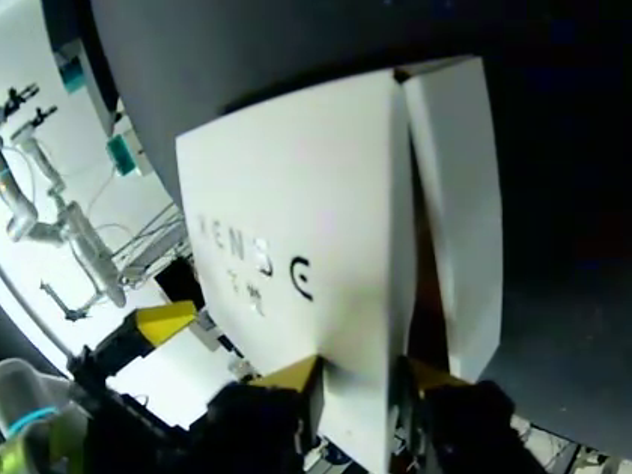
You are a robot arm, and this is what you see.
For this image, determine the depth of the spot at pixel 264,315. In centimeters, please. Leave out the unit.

14.7

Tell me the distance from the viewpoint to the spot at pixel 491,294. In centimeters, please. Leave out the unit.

10.6

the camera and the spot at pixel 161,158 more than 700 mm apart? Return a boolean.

False

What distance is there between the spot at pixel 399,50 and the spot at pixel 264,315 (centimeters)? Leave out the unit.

12.7

